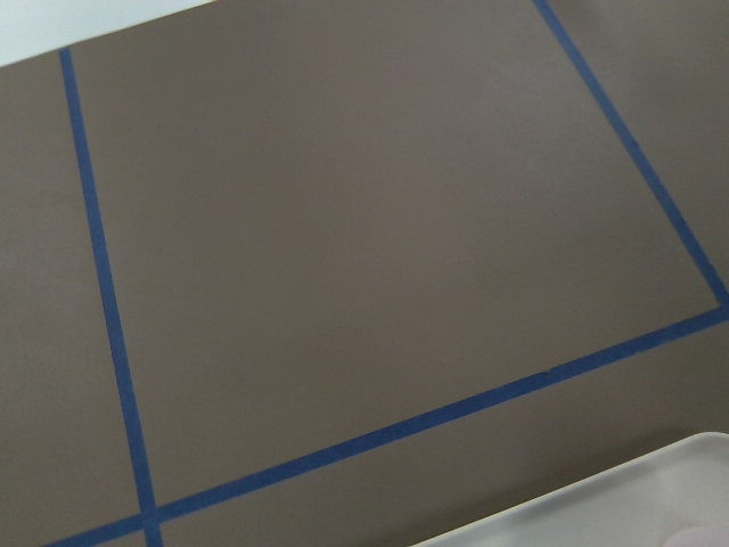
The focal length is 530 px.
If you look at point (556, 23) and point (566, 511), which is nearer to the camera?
point (566, 511)

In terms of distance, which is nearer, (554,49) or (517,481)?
(517,481)

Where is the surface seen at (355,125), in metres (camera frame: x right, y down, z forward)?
(-0.007, -0.119, 0.417)

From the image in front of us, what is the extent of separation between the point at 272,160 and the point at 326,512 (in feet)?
0.836

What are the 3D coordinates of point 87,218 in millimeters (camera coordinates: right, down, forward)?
(-212, -45, 403)

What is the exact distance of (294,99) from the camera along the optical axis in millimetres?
429

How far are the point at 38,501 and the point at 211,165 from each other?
0.847ft

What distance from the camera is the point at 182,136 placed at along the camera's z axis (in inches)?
16.66

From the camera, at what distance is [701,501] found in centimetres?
31.2

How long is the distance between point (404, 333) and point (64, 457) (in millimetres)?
237

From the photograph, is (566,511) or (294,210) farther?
(294,210)

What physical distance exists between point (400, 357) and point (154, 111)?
11.17 inches

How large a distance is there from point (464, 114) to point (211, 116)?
0.664 ft

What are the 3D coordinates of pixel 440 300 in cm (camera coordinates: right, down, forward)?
(5.2, 1.6, 36.6)

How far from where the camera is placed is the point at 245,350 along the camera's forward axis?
1.186 feet

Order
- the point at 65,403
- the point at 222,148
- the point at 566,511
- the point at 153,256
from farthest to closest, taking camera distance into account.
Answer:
1. the point at 222,148
2. the point at 153,256
3. the point at 65,403
4. the point at 566,511

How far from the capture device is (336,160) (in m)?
0.408

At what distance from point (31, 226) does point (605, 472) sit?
0.437 m

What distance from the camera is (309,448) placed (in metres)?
0.338

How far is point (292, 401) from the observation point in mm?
348

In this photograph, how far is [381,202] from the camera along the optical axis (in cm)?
39.4

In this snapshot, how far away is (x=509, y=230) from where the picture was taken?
0.380m

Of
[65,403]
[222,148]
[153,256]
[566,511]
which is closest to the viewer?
[566,511]
